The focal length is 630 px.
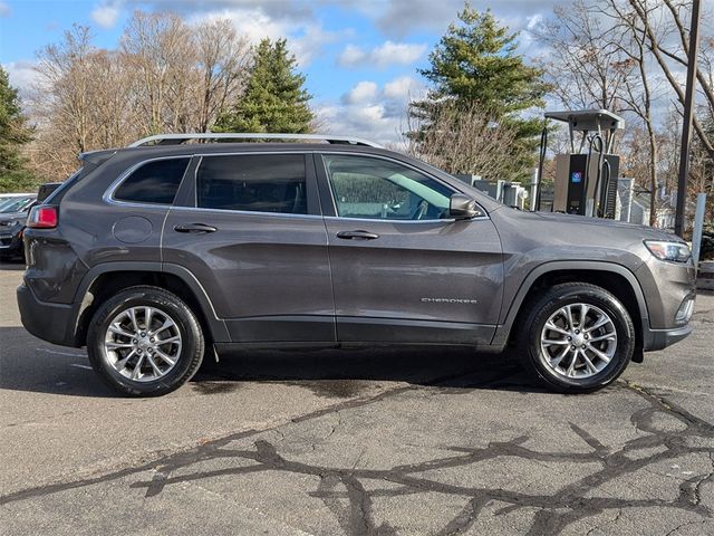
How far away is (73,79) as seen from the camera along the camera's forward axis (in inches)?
1369

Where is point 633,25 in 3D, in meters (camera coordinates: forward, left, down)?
(20.77, -9.06, -7.96)

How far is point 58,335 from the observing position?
4.74 m

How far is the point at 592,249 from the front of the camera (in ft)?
15.2

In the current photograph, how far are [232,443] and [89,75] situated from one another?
35975mm

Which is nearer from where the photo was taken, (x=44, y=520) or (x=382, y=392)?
(x=44, y=520)

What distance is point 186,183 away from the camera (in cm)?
478

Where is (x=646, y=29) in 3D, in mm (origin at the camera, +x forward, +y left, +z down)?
(19828, -9069, -7461)

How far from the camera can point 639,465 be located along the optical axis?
3.59 m

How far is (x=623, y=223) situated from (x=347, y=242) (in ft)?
7.10

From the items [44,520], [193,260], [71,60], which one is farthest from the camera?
[71,60]

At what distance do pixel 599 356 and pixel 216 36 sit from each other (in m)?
39.4

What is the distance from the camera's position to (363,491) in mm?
3258

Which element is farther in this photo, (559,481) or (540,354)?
(540,354)

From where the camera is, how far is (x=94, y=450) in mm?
3803

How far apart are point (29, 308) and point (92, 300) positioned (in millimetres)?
506

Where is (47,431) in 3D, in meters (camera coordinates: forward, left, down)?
(4.13, 2.02, 1.07)

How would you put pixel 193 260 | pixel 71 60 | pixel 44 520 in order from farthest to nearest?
pixel 71 60, pixel 193 260, pixel 44 520

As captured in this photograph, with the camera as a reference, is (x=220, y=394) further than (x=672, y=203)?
No

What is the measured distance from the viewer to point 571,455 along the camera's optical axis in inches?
146

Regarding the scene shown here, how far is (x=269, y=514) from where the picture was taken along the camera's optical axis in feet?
10.0

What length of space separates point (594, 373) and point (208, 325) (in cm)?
292

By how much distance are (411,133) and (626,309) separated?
2070cm
